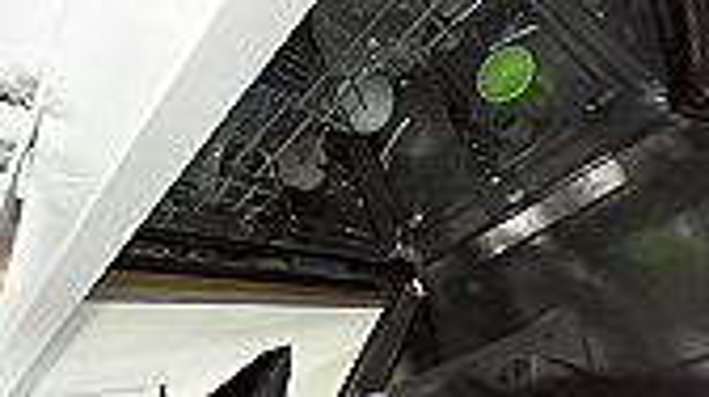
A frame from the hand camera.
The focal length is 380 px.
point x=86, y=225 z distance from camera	11.5in
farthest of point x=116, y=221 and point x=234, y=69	Point x=116, y=221
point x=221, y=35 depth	8.0in
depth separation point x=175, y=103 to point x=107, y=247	3.2in
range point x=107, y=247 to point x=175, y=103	6.2in
